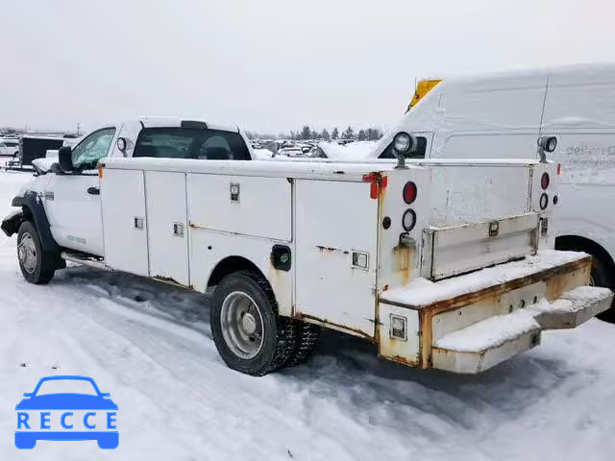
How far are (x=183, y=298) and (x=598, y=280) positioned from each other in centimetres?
440

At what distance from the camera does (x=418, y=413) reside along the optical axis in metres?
3.92

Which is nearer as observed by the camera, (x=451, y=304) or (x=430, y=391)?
(x=451, y=304)

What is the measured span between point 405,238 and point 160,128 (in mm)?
3694

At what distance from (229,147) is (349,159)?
5.20 feet

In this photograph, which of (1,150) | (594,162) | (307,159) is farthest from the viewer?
(1,150)

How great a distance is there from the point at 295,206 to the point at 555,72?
3809 millimetres

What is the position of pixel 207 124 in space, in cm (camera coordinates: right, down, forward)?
(-115, -121, 668)

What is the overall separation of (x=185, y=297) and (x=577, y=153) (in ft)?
14.7

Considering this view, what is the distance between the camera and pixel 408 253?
358cm

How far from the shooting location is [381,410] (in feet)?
13.0

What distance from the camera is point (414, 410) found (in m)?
3.96

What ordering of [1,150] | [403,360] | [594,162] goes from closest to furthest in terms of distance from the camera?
[403,360]
[594,162]
[1,150]

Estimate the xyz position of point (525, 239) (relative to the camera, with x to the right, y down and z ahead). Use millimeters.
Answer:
(1695, 71, 4559)

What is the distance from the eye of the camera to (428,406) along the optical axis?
13.3 feet

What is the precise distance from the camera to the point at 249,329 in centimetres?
456

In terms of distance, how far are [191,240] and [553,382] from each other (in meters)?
3.02

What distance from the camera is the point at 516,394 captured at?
423cm

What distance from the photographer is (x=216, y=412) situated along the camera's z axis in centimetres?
384

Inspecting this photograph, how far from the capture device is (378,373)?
15.0 ft

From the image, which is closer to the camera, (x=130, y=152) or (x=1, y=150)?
(x=130, y=152)

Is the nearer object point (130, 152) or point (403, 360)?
point (403, 360)

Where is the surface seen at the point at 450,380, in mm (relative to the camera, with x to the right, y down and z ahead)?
(1085, 1144, 4453)
